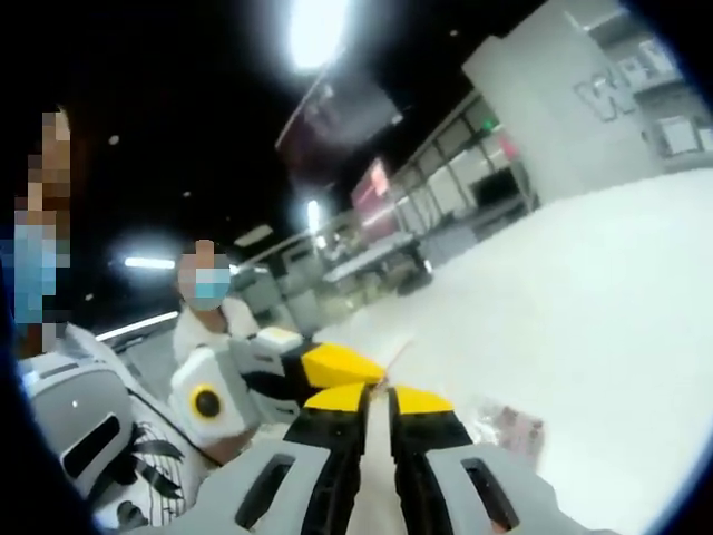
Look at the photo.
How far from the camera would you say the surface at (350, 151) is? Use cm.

Maybe 67.5 centimetres.

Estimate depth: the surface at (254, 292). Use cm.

The camera is 404.2 centimetres from the surface at (254, 292).

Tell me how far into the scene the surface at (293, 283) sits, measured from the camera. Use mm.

Around 4234 millimetres.

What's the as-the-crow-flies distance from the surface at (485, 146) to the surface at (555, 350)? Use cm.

It comes to 416.3 centimetres.

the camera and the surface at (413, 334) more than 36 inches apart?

nope

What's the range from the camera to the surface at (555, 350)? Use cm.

Around 16.4 centimetres.

